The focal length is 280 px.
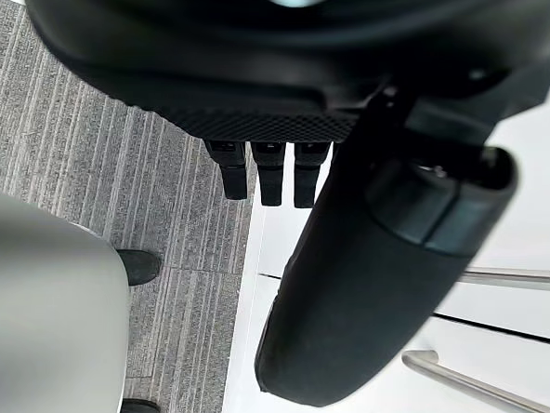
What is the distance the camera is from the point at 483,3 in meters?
0.036

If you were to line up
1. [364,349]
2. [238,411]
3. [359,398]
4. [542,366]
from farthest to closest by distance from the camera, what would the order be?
[238,411], [359,398], [542,366], [364,349]

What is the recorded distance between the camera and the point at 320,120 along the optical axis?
7.2 cm

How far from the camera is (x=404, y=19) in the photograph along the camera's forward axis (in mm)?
38

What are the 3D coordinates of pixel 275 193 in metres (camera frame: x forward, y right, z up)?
(0.182, 0.001, 0.009)

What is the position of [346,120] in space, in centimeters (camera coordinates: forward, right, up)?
(7.0, 1.8, 2.1)

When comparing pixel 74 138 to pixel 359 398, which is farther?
pixel 74 138

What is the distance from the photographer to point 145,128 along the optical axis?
0.580 metres

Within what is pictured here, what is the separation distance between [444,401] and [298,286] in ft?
0.645

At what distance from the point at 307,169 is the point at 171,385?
591 mm

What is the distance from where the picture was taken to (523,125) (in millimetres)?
167

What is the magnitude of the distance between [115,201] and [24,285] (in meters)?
0.424

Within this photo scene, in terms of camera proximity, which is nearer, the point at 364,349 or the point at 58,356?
the point at 364,349

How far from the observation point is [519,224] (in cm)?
15.7

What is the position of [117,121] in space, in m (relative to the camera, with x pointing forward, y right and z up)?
(0.564, -0.304, 0.164)

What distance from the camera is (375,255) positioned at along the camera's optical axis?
4.1 cm

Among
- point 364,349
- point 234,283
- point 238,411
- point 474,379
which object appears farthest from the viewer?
point 234,283

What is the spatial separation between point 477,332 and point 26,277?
271 millimetres

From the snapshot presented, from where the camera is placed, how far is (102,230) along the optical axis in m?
0.532

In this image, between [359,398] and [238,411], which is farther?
[238,411]

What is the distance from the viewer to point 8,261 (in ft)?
0.513

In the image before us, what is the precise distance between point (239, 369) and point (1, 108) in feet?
2.084

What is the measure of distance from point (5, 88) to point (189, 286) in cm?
47.9
